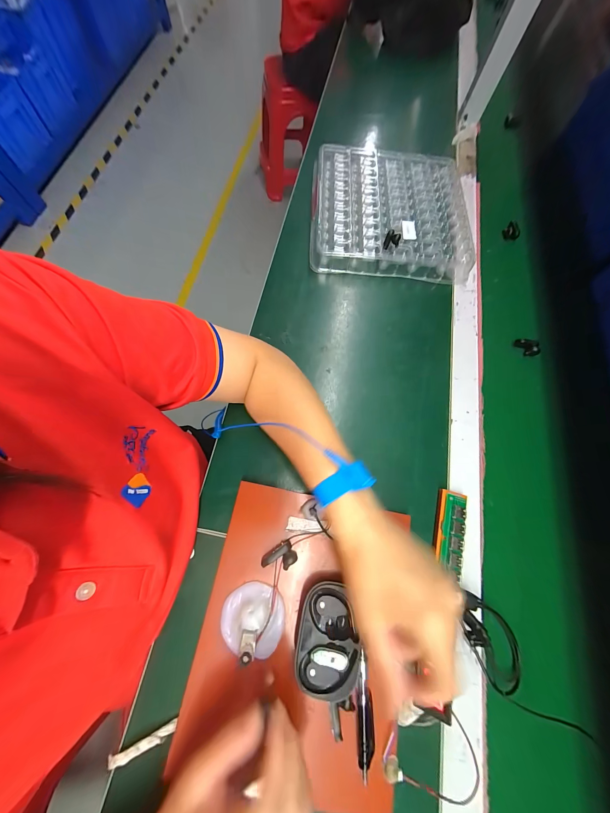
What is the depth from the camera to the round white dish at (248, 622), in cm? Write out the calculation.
Edge pixels: (251, 581), (251, 661)
True size across the line of sight ~ 7.9 cm
Apparent size = 661 - 581 = 80 px
Focal length ~ 270 px
Depth = focal length * true size / apparent size = 270 * 7.9 / 80 = 26.7 cm
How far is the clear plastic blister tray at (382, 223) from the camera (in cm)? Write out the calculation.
Edge pixels: (310, 218), (468, 219)
True size across the line of sight ~ 28.0 cm
Apparent size = sqrt((468 - 310)**2 + (219 - 218)**2) = 158 px
Depth = focal length * true size / apparent size = 270 * 28.0 / 158 = 47.8 cm
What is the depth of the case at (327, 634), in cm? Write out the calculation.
Edge pixels: (329, 580), (328, 703)
True size across the line of sight ~ 11.7 cm
Apparent size = sqrt((329 - 328)**2 + (703 - 580)**2) = 123 px
Depth = focal length * true size / apparent size = 270 * 11.7 / 123 = 25.7 cm
